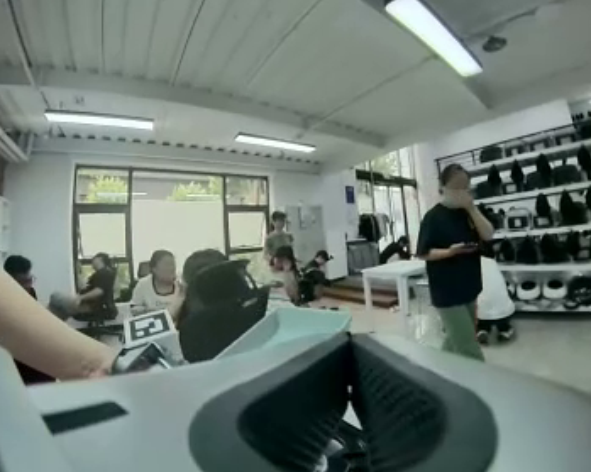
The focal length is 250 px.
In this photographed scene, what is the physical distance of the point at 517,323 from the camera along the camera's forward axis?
6.676 feet

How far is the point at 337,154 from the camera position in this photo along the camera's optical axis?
4.895 metres

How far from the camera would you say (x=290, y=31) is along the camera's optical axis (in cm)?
175.3

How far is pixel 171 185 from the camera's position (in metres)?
4.498

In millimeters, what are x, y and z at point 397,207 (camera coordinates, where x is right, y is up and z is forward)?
(2256, 625, 5370)

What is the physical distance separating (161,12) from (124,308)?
4.063 meters

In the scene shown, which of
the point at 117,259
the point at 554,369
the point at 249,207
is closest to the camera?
the point at 554,369

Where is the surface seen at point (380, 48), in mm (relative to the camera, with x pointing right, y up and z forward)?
(706, 1718, 1872)

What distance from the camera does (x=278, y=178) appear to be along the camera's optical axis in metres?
5.090

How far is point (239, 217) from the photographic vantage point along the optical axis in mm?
5073

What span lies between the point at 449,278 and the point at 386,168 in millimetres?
4313

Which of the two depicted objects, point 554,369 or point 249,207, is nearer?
point 554,369

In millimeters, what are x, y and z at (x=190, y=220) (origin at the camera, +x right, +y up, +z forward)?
(-1926, 252, 4696)

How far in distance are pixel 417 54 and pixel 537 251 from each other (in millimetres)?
2417

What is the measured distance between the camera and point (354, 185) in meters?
5.413

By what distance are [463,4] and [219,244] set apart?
16.348ft

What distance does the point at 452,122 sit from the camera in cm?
308.2

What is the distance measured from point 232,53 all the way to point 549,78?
3708 millimetres

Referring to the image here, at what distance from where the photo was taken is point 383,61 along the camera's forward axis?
6.776 ft

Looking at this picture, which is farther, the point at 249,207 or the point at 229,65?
the point at 249,207

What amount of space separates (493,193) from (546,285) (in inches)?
47.81

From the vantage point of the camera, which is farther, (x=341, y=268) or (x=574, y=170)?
(x=341, y=268)

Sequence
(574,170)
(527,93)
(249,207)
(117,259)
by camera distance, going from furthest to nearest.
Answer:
(249,207)
(117,259)
(527,93)
(574,170)
